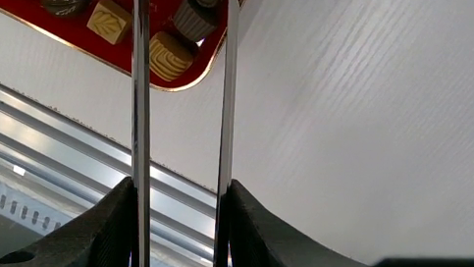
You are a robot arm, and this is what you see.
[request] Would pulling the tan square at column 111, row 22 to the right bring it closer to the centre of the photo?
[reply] Yes.
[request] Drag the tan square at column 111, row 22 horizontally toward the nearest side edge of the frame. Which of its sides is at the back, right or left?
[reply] Right.
